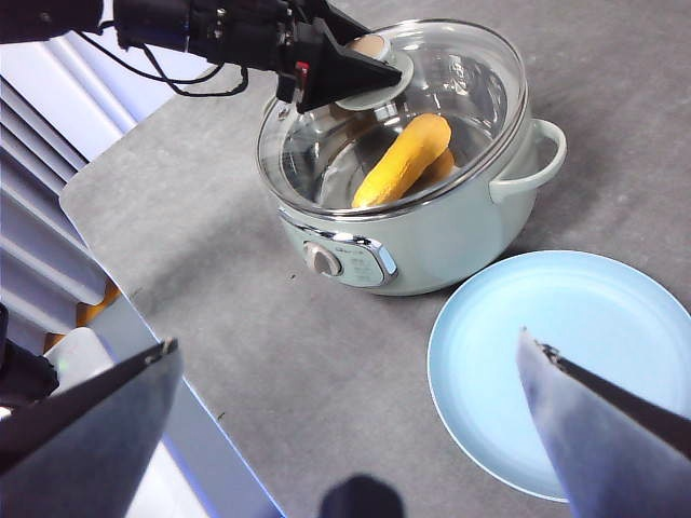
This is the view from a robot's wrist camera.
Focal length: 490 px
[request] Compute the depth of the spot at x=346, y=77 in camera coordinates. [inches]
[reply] 15.1in
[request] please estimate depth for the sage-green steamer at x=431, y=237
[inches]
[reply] 15.0in
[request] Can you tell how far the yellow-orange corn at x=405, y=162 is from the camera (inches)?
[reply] 18.1in
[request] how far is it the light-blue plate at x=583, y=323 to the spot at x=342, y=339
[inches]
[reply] 8.4in
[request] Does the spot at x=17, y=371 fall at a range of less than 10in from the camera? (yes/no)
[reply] no
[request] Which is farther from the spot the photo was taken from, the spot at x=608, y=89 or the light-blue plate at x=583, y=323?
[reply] the spot at x=608, y=89
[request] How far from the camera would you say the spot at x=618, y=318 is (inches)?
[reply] 15.5in
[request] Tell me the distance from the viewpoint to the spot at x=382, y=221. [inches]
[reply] 14.4in
